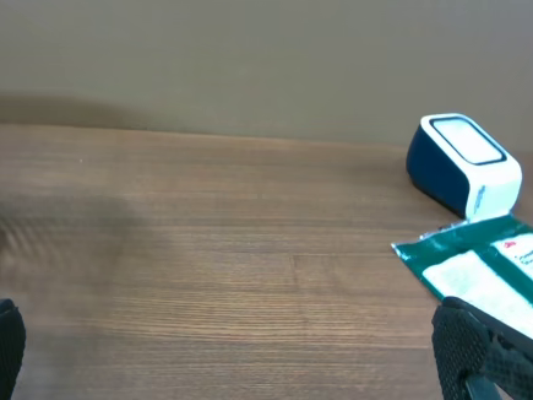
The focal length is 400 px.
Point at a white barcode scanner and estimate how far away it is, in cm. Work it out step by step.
Location: (463, 166)
Edge pixels: (415, 134), (516, 201)
Apparent size = √((516 − 415)² + (201 − 134)²) = 121 px
Actual size ≈ 13.9 cm
Depth = focal length × actual size / apparent size = 400 × 13.9 / 121 = 46.0 cm
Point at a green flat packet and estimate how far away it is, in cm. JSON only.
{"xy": [525, 279], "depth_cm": 33.5}
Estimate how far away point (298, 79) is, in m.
0.59
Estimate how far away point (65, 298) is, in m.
0.32
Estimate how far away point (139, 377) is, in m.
0.27
